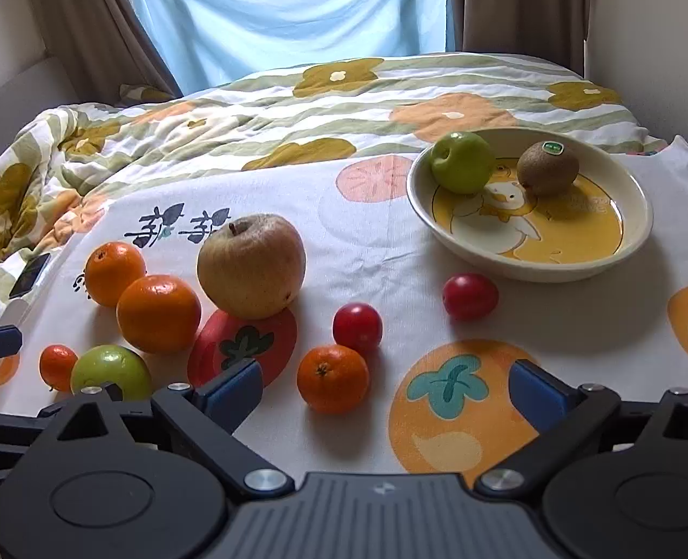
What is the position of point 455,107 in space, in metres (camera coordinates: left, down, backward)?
(-0.260, -0.410, -0.873)

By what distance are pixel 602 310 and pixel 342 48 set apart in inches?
61.12

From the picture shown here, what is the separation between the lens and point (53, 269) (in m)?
0.35

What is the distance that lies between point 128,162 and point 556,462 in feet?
4.00

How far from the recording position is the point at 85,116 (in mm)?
1205

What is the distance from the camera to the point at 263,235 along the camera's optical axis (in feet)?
0.80

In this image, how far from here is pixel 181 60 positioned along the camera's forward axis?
1475 millimetres

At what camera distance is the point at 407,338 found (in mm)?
245

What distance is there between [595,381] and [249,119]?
1.07m

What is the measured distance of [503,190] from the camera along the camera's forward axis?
0.32 m

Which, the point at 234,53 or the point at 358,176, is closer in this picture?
the point at 358,176

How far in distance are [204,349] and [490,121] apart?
0.79 meters

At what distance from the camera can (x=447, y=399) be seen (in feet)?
0.69

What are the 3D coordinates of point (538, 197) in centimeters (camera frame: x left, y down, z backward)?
(-16.4, -6.9, -30.9)

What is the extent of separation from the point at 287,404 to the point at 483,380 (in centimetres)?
11.4

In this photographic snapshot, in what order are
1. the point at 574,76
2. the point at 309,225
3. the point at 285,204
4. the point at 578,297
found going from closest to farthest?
the point at 578,297 < the point at 309,225 < the point at 285,204 < the point at 574,76

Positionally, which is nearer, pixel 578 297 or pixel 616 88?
pixel 578 297

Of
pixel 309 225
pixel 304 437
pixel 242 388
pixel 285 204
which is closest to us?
pixel 242 388

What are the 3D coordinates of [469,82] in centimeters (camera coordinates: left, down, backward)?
(-33.3, -53.9, -96.6)

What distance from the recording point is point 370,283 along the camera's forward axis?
28.3cm

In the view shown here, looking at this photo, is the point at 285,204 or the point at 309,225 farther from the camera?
the point at 285,204

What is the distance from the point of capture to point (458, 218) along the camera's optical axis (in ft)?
1.01

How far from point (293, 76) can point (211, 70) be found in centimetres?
57.8
